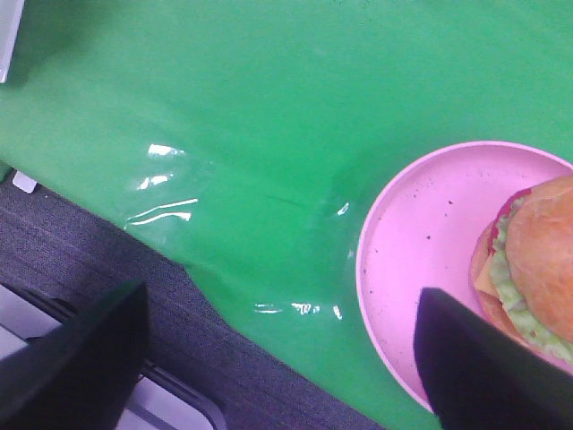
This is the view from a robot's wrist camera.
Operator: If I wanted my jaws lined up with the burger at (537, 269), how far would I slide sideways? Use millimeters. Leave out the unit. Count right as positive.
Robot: 150
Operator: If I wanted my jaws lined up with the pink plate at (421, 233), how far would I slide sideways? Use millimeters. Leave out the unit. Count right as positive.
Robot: 110
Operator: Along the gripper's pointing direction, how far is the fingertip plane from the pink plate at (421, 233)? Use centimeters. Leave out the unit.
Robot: 21.6
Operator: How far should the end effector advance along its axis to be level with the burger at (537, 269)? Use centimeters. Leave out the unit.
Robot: 12.9
